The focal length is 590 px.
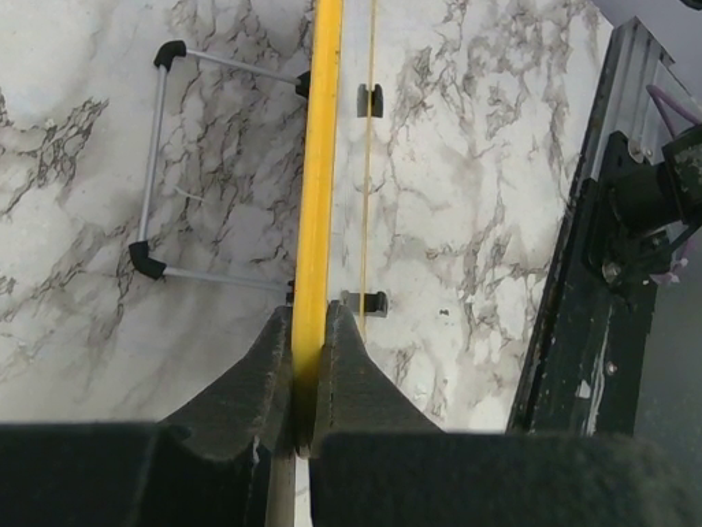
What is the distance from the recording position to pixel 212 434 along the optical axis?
0.237 ft

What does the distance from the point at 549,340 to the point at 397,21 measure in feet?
1.031

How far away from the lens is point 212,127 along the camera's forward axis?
393 millimetres

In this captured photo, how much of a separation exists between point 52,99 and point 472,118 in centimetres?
35.8

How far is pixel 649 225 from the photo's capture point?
1.969 feet

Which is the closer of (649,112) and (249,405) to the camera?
(249,405)

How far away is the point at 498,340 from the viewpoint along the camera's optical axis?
494 mm

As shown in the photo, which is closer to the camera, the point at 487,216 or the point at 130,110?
the point at 130,110

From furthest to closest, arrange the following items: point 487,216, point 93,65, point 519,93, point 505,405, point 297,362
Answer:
point 519,93
point 487,216
point 505,405
point 93,65
point 297,362

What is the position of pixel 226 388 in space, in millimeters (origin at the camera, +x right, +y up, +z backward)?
(-19, -19, -91)

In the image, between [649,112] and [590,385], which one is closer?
[590,385]

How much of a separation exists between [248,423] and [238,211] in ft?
1.059

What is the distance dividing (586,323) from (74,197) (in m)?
0.449

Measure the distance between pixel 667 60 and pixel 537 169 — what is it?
0.367 metres

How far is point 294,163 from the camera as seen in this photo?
42.4cm

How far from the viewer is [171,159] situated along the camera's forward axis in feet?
1.218

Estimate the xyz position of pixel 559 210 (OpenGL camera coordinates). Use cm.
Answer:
(20.6, 5.3, -58.7)

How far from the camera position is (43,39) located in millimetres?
343

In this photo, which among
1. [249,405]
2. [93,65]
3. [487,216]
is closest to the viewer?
[249,405]

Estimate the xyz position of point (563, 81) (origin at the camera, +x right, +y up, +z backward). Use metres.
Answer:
(0.235, 0.202, -0.653)

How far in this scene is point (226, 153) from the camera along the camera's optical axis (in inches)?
15.52

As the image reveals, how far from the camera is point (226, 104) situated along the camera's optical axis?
0.404 meters

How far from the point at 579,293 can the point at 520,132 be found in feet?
0.548
